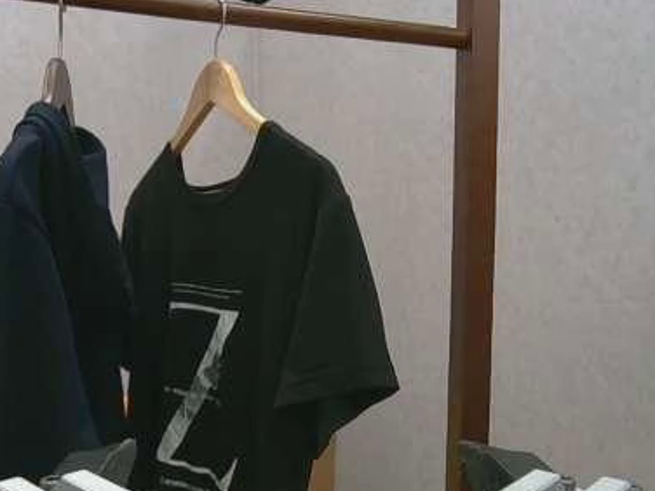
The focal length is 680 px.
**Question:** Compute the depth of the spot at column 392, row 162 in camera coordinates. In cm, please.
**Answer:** 173.5

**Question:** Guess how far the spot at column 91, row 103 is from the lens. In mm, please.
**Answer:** 2303

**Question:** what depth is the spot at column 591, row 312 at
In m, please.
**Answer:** 1.459

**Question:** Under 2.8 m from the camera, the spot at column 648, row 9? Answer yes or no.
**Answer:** yes

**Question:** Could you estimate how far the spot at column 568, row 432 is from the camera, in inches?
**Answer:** 57.7

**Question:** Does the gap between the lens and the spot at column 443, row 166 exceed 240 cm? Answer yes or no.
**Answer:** no

